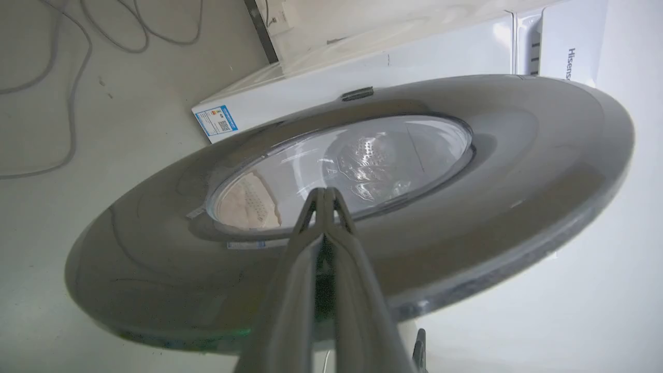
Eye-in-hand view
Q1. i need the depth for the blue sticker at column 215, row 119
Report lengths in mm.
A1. Looking through the camera, the blue sticker at column 215, row 119 is about 701 mm away.

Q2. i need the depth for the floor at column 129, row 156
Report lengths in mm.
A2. Looking through the camera, the floor at column 129, row 156 is about 534 mm away.

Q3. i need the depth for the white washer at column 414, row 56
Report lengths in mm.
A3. Looking through the camera, the white washer at column 414, row 56 is about 526 mm away.

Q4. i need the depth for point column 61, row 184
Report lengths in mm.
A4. Looking through the camera, point column 61, row 184 is about 427 mm away.

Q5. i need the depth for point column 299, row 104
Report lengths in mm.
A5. Looking through the camera, point column 299, row 104 is about 627 mm away.

